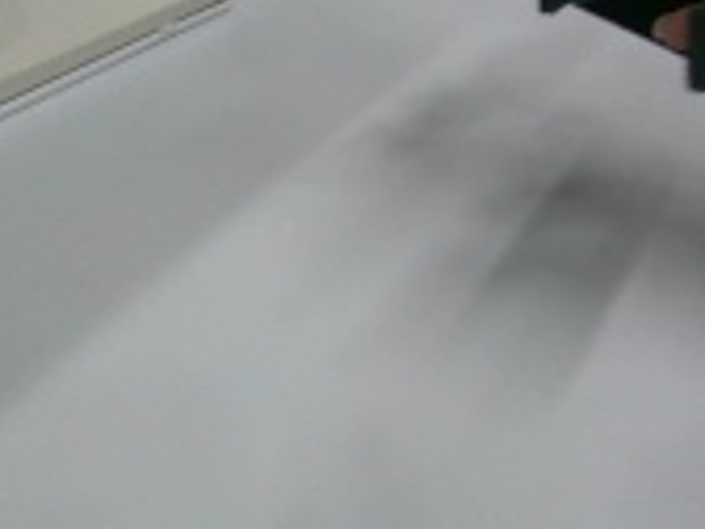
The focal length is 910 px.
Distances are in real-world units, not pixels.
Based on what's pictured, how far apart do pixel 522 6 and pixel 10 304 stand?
0.384 m

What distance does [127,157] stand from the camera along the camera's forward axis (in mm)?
304

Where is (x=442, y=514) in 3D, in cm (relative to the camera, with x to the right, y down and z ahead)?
(2.2, 6.3, 23.3)

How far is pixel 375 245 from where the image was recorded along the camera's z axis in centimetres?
31.3

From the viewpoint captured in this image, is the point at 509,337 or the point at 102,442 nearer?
the point at 102,442

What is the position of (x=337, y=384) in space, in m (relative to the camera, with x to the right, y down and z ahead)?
(-0.005, 0.033, 0.256)

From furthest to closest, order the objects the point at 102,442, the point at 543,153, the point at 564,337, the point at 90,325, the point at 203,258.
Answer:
the point at 543,153, the point at 564,337, the point at 203,258, the point at 90,325, the point at 102,442

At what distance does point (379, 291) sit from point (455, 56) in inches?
7.70

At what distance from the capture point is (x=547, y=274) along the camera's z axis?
33.2cm

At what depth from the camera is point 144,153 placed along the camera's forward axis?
308 mm

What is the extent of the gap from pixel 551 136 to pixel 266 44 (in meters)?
0.132

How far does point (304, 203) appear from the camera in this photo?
0.318 meters

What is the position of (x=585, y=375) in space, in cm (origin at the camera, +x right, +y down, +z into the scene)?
(7.2, 3.5, 29.6)

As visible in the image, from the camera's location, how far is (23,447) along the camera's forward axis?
20.5 centimetres

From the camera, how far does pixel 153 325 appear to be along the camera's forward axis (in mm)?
249

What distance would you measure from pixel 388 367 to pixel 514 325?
0.056 metres

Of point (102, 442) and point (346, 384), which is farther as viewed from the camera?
point (346, 384)

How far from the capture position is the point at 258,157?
0.330 metres

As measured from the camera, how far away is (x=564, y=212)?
14.57 inches

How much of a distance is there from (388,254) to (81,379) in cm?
12.1

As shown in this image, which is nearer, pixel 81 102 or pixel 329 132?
pixel 81 102

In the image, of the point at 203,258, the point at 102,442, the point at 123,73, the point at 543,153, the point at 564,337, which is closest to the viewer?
the point at 102,442

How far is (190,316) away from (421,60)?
0.222m
